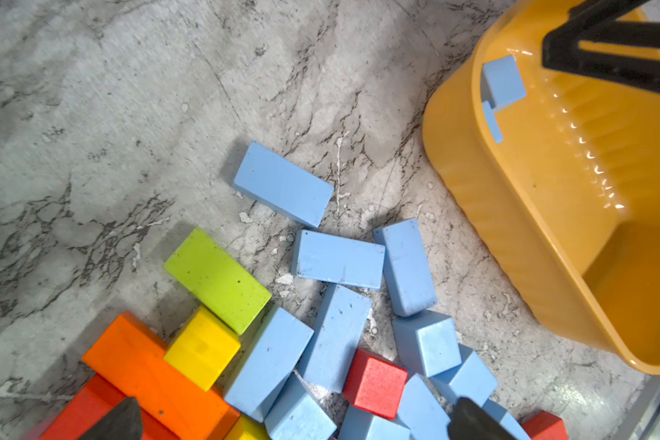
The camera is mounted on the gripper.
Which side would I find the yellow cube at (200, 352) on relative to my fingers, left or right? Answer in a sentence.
With respect to the fingers, the yellow cube at (200, 352) is located on the left.
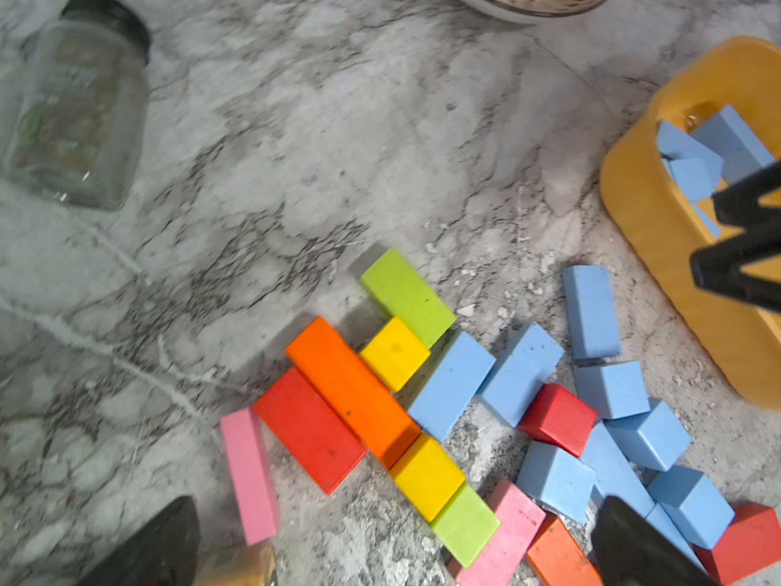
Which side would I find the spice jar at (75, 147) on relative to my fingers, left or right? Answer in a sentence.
With respect to the fingers, the spice jar at (75, 147) is located on the left.
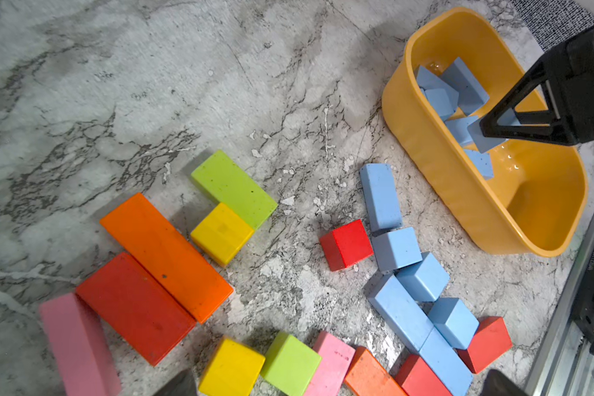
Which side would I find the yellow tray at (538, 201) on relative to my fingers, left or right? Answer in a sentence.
With respect to the fingers, the yellow tray at (538, 201) is located on the right.
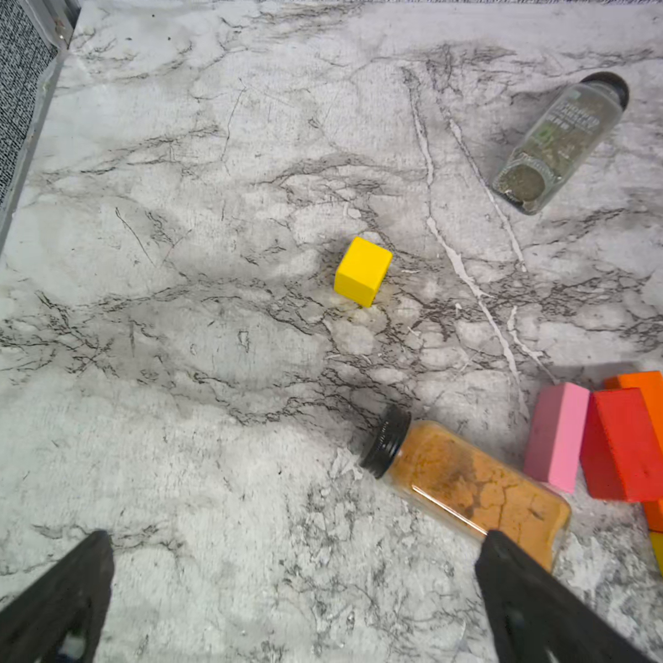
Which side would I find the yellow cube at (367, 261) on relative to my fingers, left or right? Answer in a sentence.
With respect to the fingers, the yellow cube at (367, 261) is located on the right.
